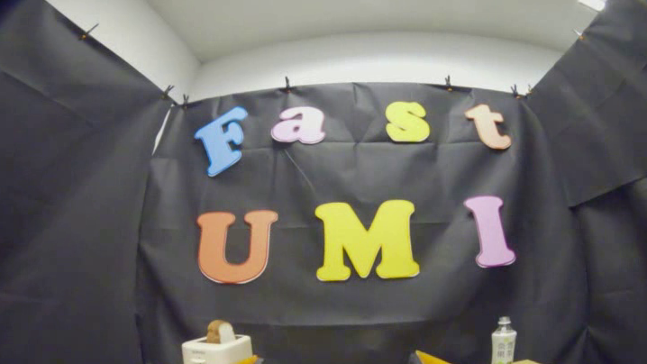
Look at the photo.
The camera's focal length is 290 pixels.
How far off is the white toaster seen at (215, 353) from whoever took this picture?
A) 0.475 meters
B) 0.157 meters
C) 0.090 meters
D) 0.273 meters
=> A)
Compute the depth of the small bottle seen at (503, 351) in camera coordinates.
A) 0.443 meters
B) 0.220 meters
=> A)
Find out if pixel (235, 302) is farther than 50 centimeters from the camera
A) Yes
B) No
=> A)
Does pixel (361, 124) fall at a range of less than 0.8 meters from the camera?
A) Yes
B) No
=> B)
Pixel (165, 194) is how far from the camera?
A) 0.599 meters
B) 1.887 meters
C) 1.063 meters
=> C)
